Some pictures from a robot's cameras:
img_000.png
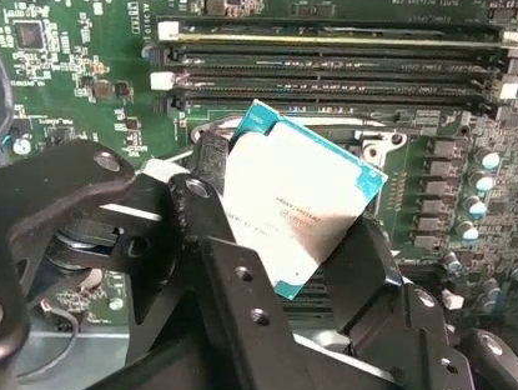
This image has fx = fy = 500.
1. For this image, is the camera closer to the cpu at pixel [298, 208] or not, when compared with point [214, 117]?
Yes.
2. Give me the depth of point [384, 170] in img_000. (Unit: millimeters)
249 mm.
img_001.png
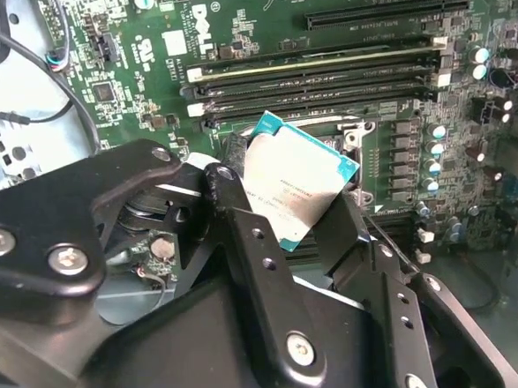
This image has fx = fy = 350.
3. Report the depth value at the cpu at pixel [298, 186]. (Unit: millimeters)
139 mm.
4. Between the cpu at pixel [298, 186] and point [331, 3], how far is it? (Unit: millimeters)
126 mm.
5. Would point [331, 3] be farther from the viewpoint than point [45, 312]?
Yes.
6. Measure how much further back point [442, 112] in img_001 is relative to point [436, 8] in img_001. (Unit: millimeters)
36 mm.
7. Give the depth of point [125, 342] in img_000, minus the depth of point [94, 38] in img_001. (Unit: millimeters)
71 mm.
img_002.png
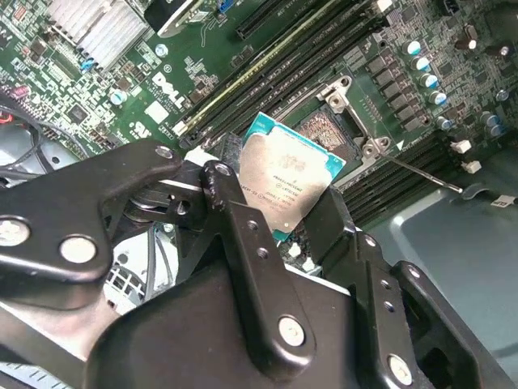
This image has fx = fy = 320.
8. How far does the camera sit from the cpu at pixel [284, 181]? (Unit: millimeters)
143 mm.
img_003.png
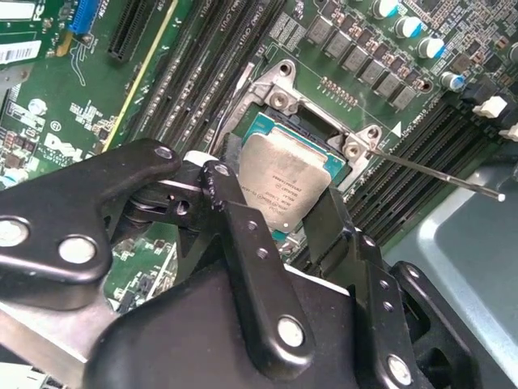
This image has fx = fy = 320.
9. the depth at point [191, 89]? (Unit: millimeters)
155 mm.
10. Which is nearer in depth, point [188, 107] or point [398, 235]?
Point [188, 107].
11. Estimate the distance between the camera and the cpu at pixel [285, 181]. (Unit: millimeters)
144 mm.
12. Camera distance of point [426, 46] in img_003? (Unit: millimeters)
142 mm.
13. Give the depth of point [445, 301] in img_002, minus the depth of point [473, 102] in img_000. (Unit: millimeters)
-125 mm.
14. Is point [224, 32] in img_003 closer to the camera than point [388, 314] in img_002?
No.
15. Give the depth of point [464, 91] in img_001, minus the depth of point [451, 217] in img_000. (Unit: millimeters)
-38 mm.
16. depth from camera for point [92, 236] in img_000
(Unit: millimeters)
102 mm.
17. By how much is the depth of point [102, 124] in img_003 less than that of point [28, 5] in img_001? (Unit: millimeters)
49 mm.
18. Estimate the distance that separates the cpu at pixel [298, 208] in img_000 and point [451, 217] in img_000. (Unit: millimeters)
149 mm.
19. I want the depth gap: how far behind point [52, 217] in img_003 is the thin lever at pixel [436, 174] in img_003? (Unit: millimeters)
64 mm.
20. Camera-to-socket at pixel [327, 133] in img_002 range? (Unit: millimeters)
234 mm.
